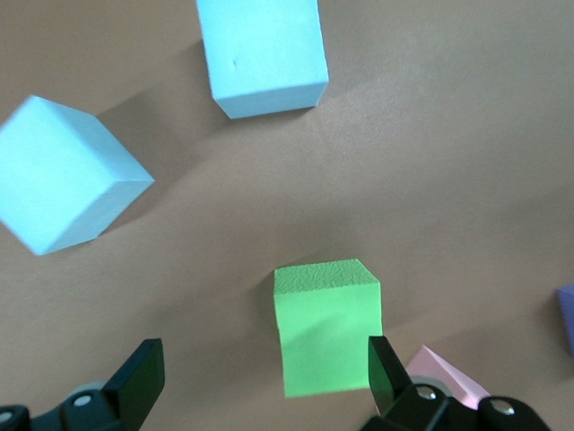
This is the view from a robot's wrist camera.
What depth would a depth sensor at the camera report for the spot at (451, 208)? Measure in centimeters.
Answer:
24.8 cm
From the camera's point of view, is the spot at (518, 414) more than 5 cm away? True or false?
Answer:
True
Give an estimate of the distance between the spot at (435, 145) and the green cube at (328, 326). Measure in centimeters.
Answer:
14.7 cm
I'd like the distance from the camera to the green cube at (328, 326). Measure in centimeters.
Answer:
19.3 cm
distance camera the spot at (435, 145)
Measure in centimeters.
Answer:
24.3 cm
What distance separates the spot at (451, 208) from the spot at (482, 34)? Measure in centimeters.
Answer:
12.1 cm
